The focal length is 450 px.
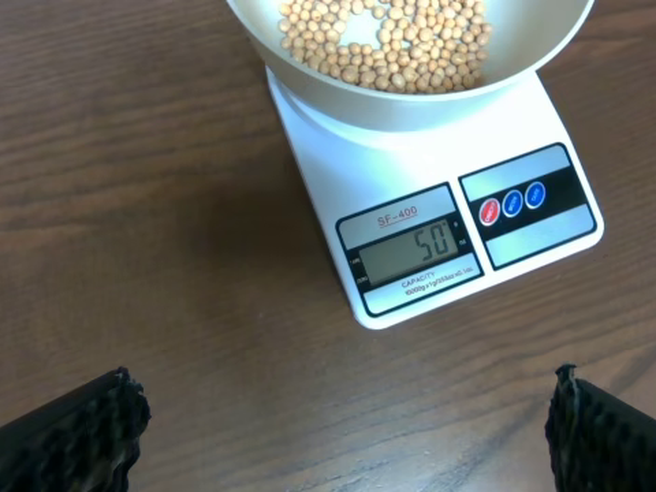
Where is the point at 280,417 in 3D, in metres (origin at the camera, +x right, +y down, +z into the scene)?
(-0.024, 0.090, 0.234)

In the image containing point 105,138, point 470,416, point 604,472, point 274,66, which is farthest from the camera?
point 105,138

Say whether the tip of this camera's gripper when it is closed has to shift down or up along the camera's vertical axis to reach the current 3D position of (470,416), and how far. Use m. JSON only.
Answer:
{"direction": "down", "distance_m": 0.058}

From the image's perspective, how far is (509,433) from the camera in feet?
0.759

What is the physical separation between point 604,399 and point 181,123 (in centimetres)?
26.0

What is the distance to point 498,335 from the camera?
24.3 centimetres

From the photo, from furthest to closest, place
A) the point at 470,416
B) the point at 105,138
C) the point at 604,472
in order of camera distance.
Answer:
the point at 105,138, the point at 470,416, the point at 604,472

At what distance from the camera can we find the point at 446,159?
0.244 metres

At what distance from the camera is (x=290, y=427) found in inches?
9.18

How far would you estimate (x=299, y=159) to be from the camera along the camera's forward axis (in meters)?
0.245

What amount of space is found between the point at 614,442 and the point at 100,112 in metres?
0.298

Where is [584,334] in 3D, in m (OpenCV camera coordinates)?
(0.146, 0.050, 0.243)

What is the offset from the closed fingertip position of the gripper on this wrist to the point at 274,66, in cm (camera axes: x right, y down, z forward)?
(-2.7, -11.0, 9.5)

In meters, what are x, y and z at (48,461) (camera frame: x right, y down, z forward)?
(-0.045, 0.034, 0.073)

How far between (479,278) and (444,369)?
5.3 centimetres

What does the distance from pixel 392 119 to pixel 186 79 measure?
15.1cm

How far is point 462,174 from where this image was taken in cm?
24.3

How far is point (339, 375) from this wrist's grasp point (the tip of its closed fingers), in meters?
0.148

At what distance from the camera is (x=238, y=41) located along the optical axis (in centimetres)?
28.7

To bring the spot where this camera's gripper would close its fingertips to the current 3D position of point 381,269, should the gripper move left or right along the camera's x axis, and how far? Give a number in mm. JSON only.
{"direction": "right", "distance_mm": 25}

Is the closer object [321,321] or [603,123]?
[321,321]

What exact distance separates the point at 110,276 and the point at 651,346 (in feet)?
1.010

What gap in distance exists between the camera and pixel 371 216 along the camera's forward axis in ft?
0.783

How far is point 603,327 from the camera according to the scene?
0.244 metres

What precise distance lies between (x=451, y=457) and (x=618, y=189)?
0.619ft

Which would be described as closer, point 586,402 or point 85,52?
point 586,402

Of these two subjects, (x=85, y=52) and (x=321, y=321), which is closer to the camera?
(x=321, y=321)
